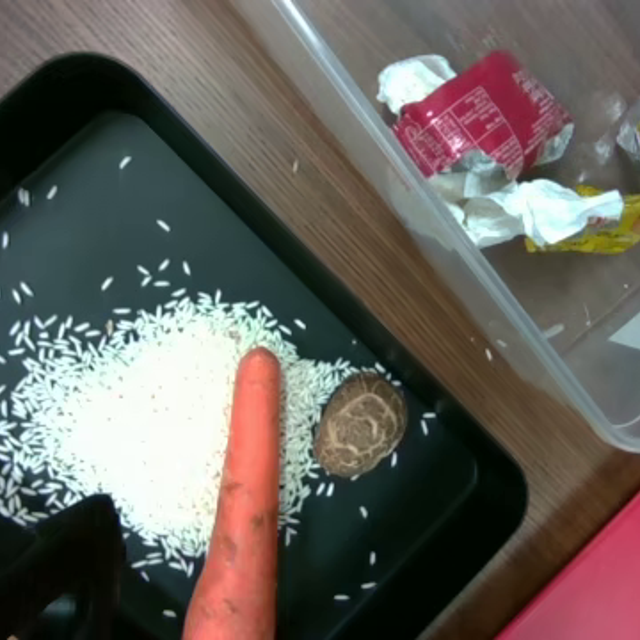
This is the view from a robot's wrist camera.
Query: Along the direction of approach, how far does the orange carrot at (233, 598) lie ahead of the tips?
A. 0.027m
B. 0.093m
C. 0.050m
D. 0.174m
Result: B
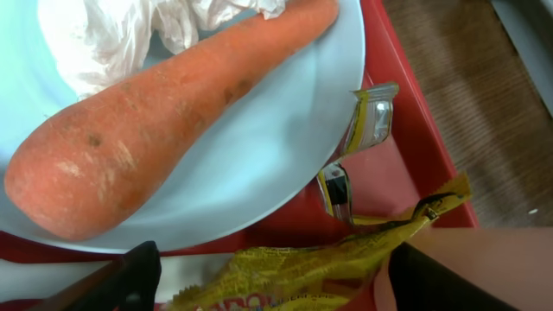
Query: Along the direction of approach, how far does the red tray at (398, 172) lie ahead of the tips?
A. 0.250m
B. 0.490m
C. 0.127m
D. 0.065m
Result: D
